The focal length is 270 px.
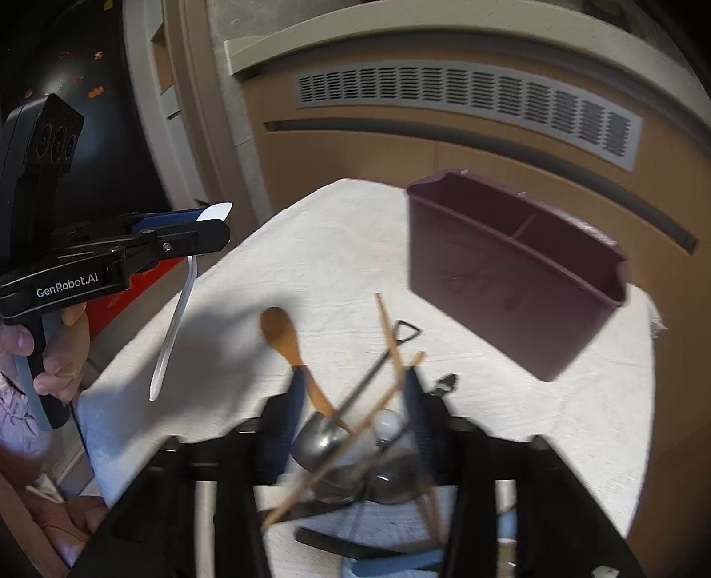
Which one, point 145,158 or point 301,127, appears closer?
point 301,127

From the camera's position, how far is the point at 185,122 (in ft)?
1.71

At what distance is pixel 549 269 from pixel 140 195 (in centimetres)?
211.4

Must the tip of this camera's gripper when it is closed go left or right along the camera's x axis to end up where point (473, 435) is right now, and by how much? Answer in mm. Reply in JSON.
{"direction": "right", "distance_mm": 33}

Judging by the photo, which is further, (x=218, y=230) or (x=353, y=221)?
(x=353, y=221)

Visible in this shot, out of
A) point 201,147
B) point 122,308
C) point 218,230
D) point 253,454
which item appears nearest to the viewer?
point 253,454

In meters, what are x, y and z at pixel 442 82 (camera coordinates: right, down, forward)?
(0.124, -0.309, 0.279)

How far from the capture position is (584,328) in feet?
0.45

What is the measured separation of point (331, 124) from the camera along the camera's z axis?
1.493 ft

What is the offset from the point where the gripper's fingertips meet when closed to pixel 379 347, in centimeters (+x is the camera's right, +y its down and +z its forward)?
(2.1, 0.3, 10.2)

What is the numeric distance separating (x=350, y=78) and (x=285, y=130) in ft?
0.79

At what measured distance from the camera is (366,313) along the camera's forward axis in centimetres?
25.9

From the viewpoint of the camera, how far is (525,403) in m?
0.18

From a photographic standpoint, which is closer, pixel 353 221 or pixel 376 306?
pixel 376 306

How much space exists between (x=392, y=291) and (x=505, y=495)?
8.39 inches

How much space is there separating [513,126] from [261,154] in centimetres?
61.4

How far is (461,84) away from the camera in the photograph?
0.27 metres

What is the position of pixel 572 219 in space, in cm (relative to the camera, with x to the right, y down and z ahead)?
(18.5, -7.0, 17.0)

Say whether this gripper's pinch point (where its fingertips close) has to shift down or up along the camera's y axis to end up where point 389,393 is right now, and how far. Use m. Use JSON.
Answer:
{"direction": "down", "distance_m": 0.033}

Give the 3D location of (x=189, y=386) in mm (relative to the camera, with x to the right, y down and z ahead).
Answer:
(-155, 80, 217)

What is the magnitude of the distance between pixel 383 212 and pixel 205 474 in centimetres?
37.9

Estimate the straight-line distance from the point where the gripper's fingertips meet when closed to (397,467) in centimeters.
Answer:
8.6

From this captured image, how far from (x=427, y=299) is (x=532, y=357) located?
0.378ft

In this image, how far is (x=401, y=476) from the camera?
0.15 m

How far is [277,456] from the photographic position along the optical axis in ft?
0.22

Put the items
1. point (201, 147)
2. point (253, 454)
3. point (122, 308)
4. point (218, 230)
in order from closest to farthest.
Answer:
point (253, 454), point (218, 230), point (201, 147), point (122, 308)

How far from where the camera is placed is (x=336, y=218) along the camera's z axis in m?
0.38
